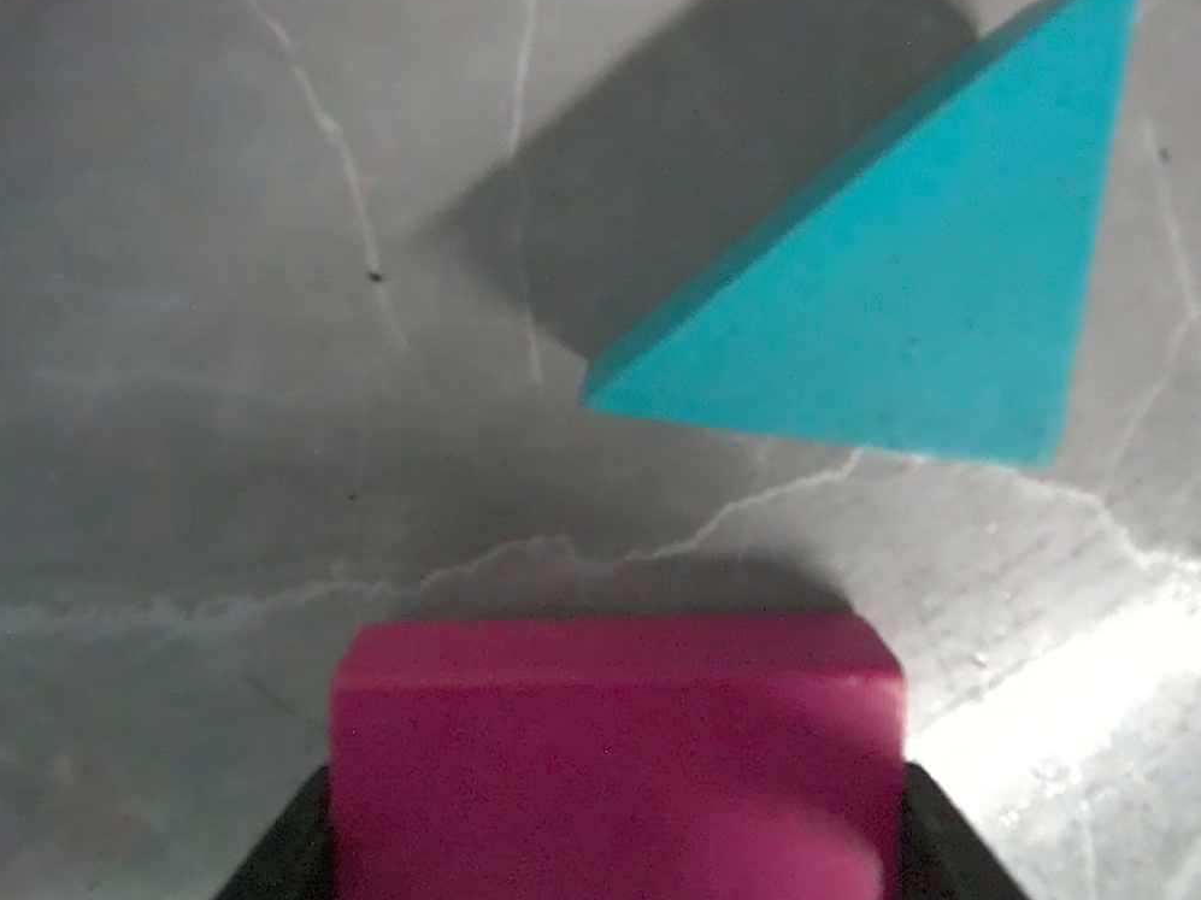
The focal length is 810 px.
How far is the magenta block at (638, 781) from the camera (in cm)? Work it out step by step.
True span ~ 5.9 cm
Edges: (331, 787), (902, 776)
Span in pixels = sqrt((902 - 331)**2 + (787 - 776)**2) = 571 px
Depth = focal length * true span / span in pixels = 810 * 5.9 / 571 = 8.4 cm
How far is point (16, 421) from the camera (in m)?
0.100
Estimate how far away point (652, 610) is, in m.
0.100
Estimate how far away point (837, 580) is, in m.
0.099
